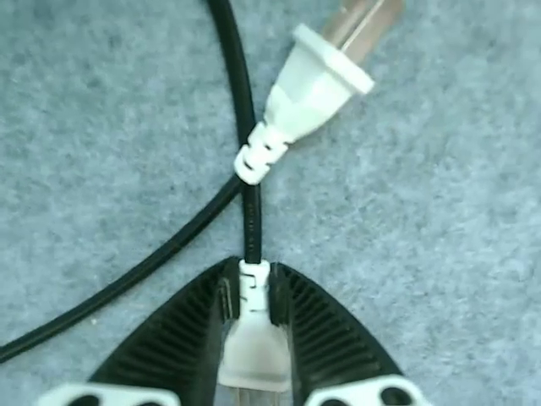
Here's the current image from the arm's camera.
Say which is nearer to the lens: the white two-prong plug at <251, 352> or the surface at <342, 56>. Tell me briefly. Should be the surface at <342, 56>.
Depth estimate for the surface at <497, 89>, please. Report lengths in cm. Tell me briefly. 12.3 centimeters from the camera.
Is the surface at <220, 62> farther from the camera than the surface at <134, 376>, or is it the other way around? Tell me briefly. The surface at <220, 62>, I'd say.
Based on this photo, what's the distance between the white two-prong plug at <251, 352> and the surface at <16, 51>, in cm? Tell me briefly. Around 12.4 centimeters, point to point.
